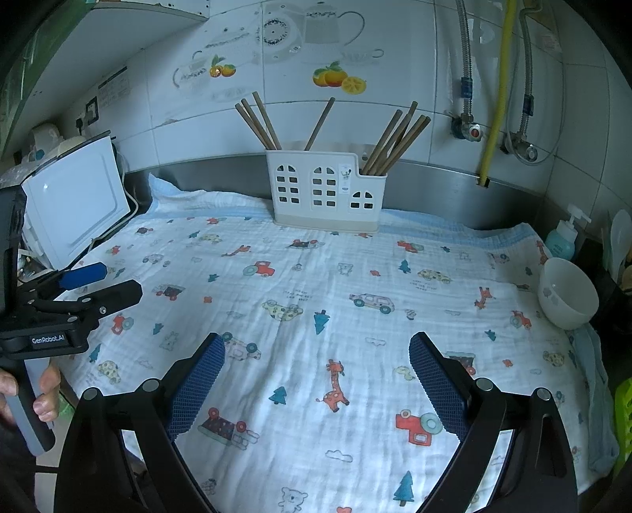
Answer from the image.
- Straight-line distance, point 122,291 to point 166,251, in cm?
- My estimate is 29.3 centimeters.
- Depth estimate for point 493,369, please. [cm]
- Around 19.8 centimeters.
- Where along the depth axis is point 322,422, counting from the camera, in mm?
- I'd say 180 millimeters.
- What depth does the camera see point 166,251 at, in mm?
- 385 millimeters from the camera.
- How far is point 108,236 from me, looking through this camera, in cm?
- It's about 45.2 centimeters away.
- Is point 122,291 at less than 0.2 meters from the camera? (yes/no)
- yes
